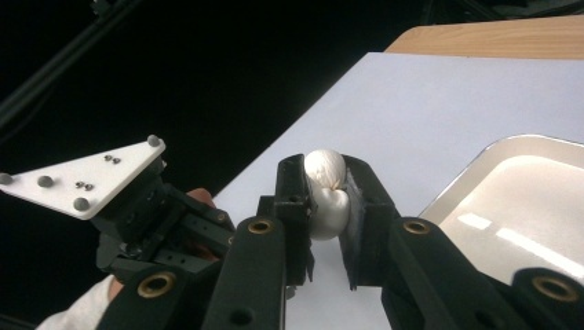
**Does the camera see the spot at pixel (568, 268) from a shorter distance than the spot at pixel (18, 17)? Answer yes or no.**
Yes

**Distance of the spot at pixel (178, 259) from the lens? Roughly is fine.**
188 millimetres

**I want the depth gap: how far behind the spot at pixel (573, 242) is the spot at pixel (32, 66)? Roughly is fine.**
682 millimetres

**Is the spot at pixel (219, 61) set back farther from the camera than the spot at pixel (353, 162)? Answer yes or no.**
Yes

